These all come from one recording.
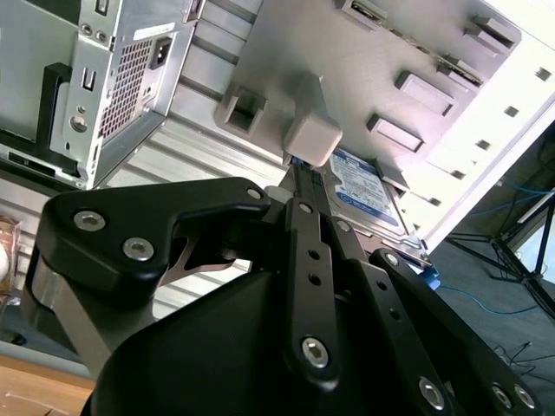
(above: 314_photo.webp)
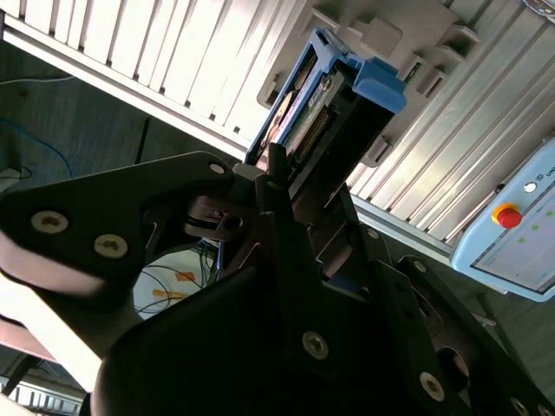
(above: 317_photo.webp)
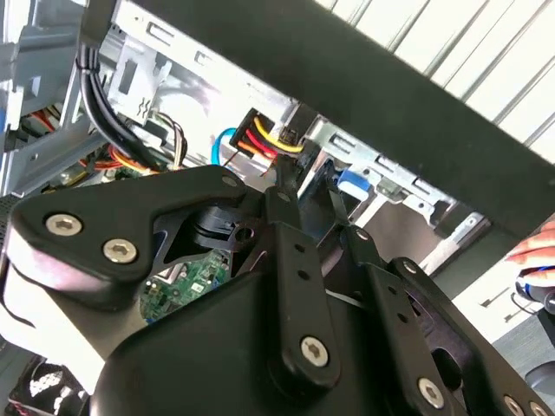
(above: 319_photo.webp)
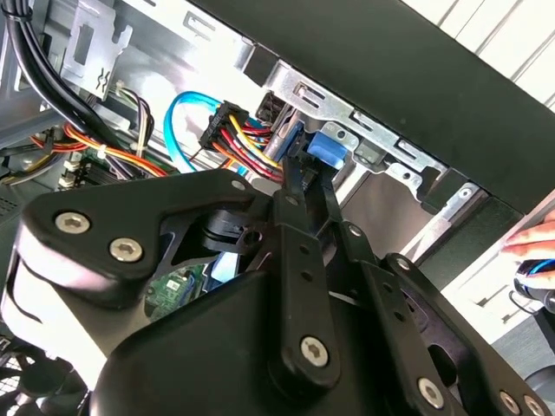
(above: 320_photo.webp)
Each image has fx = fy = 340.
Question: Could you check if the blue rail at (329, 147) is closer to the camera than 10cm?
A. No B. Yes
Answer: A.

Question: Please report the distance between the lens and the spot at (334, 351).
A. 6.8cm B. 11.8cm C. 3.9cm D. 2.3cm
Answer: A.

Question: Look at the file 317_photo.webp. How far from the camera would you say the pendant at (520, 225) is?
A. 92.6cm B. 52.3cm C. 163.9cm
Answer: B.

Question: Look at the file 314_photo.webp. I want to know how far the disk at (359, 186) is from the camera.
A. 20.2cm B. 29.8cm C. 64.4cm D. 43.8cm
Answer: B.

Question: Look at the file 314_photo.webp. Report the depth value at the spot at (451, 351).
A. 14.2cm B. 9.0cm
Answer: B.

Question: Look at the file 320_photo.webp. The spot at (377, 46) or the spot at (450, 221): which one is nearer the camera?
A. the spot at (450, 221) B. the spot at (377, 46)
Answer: B.

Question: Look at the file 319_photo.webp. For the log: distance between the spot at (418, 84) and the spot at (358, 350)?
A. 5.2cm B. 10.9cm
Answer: B.

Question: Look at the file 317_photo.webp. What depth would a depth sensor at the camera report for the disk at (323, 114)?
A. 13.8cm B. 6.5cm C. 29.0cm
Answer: A.

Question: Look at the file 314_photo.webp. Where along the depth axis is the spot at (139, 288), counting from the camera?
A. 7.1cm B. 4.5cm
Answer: A.

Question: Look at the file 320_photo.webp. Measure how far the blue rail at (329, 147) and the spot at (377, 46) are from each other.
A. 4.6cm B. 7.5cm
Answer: A.

